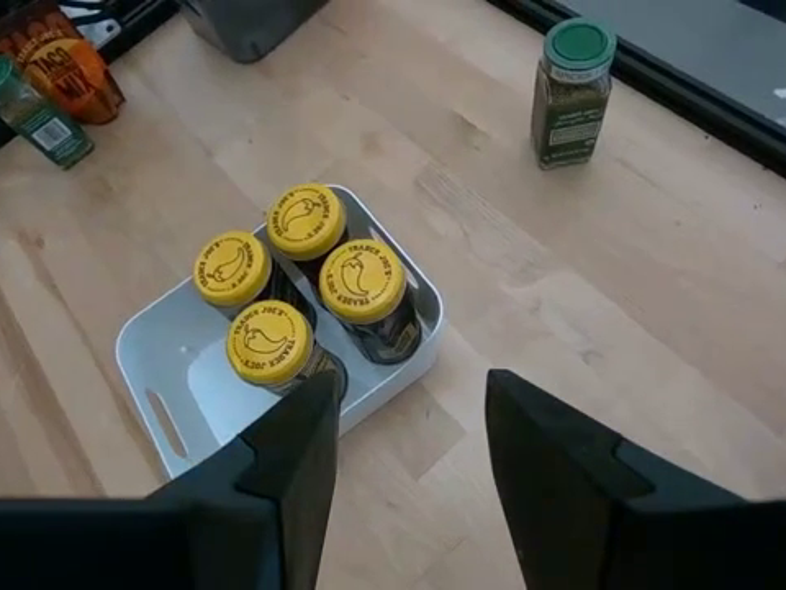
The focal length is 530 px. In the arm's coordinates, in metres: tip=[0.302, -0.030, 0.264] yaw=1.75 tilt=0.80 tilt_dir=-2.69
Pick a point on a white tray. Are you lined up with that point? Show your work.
White tray: pixel (174, 366)
Where the gripper would land, going straight down: (488, 484)
Gap right in the image ≈ -0.229 m
Gap up in the image ≈ 0.089 m
Image right, in the arm's axes = (cos(yaw), sin(yaw)) = (cos(1.75), sin(1.75)) = (-0.178, 0.984)
Image up, in the arm's axes = (-sin(yaw), cos(yaw)) = (-0.984, -0.178)
Move = gap right × image right + gap up × image up = -0.229 × (-0.178, 0.984) + 0.089 × (-0.984, -0.178) = (-0.047, -0.241) m
New position = tip + move = (0.302, -0.030) + (-0.047, -0.241) = (0.255, -0.271) m
Length of the move = √((-0.047)² + (-0.241)²) = 0.246 m
Lined up (within 0.02 m)? 0.246 ≥ 0.02, so no
